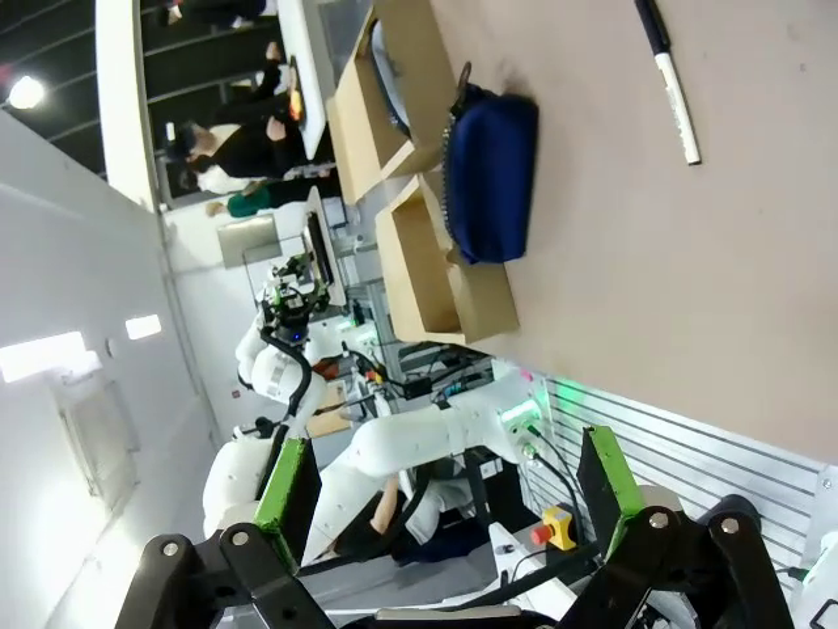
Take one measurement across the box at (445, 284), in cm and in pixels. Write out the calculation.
True size ≈ 24.1 cm
Edge pixels: (419, 177), (460, 343)
Size in the image = sqrt((460 - 419)^2 + (343 - 177)^2) = 171 px
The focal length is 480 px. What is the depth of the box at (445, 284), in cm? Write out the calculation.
Distance = focal length * true size / size in the image = 480 * 24.1 / 171 = 67.6 cm
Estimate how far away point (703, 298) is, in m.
0.34
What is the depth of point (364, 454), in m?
0.86
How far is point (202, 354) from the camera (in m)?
5.23
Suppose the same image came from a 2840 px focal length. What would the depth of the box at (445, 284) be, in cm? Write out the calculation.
Distance = focal length * true size / size in the image = 2840 * 24.1 / 171 = 400.3 cm
